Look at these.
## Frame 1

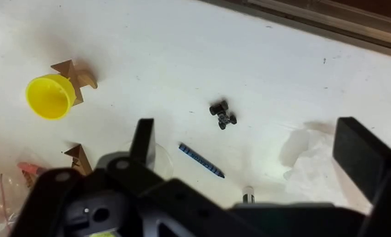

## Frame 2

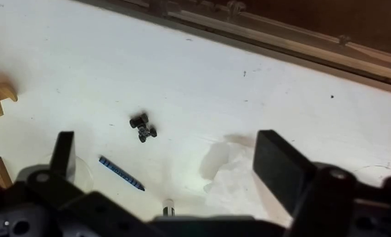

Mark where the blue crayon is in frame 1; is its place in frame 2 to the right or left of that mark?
left

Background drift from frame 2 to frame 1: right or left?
right

